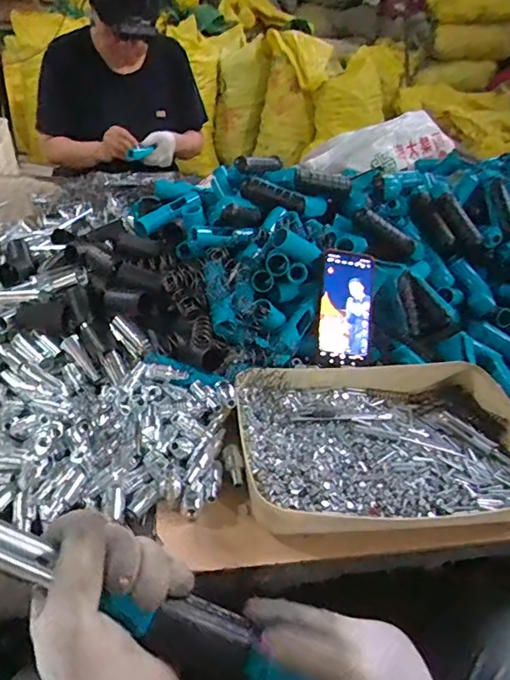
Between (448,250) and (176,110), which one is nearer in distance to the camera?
(448,250)

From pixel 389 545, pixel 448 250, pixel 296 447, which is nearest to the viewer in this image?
pixel 389 545

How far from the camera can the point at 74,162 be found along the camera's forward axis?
55.90 inches

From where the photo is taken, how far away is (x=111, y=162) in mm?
1366

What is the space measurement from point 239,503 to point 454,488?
22.4 cm

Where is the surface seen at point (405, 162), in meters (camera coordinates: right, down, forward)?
(0.492, -0.578, 1.634)

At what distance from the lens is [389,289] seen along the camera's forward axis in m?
0.725

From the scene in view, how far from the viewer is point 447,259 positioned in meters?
0.843

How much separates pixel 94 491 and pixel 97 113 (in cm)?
128.8

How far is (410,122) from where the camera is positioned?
5.072ft

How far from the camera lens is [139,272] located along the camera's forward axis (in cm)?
70.8

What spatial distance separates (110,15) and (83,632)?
4.510ft

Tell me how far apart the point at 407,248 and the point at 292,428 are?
0.363m

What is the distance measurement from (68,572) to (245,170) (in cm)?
65.3

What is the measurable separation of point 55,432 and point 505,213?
0.749 metres

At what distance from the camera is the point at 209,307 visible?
2.171ft

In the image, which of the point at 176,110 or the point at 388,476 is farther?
the point at 176,110

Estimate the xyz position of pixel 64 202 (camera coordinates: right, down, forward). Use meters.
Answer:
(-0.424, -0.306, 1.114)

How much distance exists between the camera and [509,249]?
0.802 m

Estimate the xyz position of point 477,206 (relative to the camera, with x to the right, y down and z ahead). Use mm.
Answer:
(373, -223, 837)

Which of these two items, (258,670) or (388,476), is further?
(388,476)

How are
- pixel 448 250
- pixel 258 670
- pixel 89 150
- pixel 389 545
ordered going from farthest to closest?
pixel 89 150
pixel 448 250
pixel 389 545
pixel 258 670

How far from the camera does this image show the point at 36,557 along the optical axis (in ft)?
0.937
